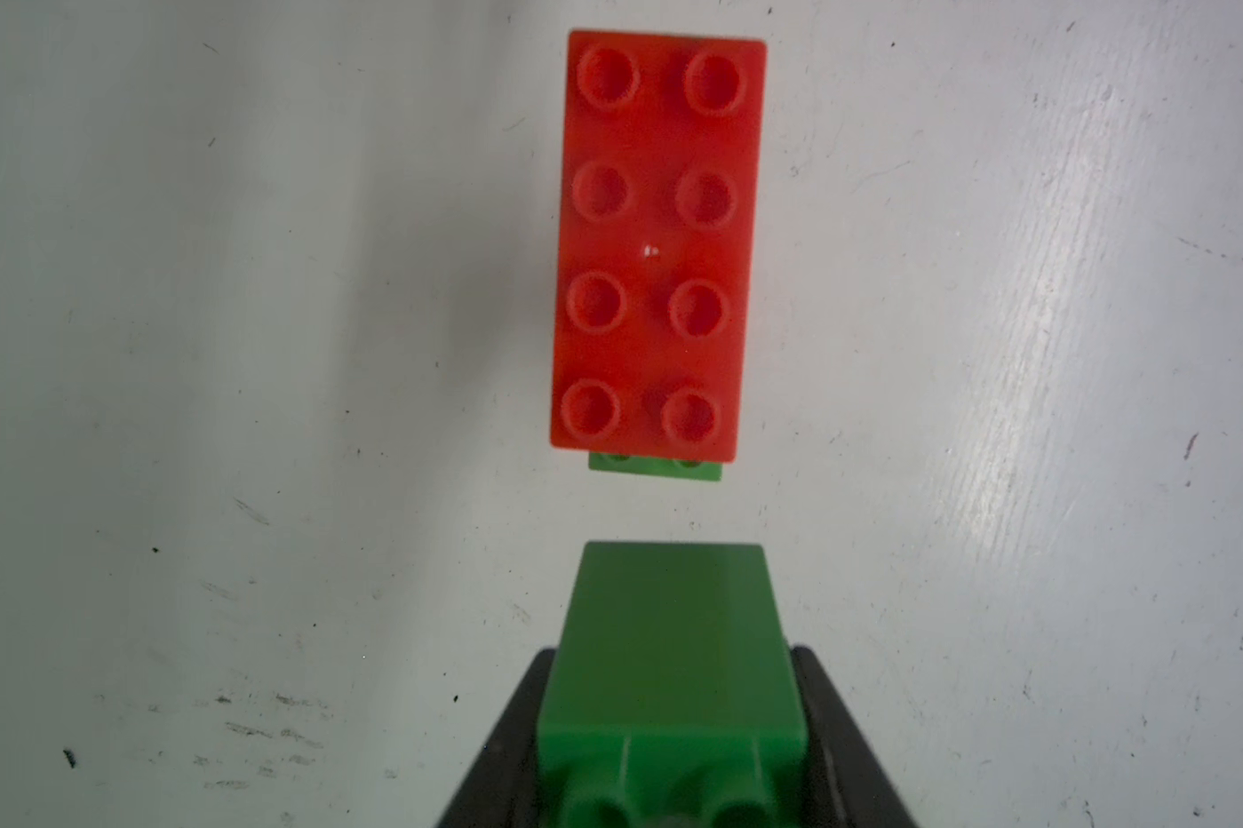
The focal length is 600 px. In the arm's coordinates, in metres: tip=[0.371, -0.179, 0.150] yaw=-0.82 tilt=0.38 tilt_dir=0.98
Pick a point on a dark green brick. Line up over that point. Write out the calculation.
Dark green brick: at (672, 636)
Spot straight below the gripper: (680, 677)
Error right in the picture: about -0.001 m
Error up in the picture: about 0.011 m
Picture right, in the arm's axes = (cos(yaw), sin(yaw)) = (cos(-0.82), sin(-0.82)) = (0.682, -0.731)
Picture up, in the arm's axes = (-sin(yaw), cos(yaw)) = (0.731, 0.682)
Move = error right * picture right + error up * picture up = -0.001 * (0.682, -0.731) + 0.011 * (0.731, 0.682) = (0.007, 0.008) m
Target = tip + move = (0.371, -0.179) + (0.007, 0.008) = (0.378, -0.171) m
Length of the move = sqrt(0.007^2 + 0.008^2) = 0.011 m
Lined up before the move (within 0.02 m)? 0.011 < 0.02, so yes
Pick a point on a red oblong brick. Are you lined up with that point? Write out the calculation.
Red oblong brick: at (658, 242)
Spot straight below the gripper: (680, 677)
Error right in the picture: about -0.004 m
Error up in the picture: about 0.064 m
Picture right, in the arm's axes = (cos(yaw), sin(yaw)) = (cos(-0.82), sin(-0.82)) = (0.682, -0.731)
Picture up, in the arm's axes = (-sin(yaw), cos(yaw)) = (0.731, 0.682)
Move = error right * picture right + error up * picture up = -0.004 * (0.682, -0.731) + 0.064 * (0.731, 0.682) = (0.044, 0.047) m
Target = tip + move = (0.371, -0.179) + (0.044, 0.047) = (0.415, -0.132) m
Length of the move = sqrt(0.044^2 + 0.047^2) = 0.064 m
Lined up (within 0.02 m)? 0.064 >= 0.02, so no
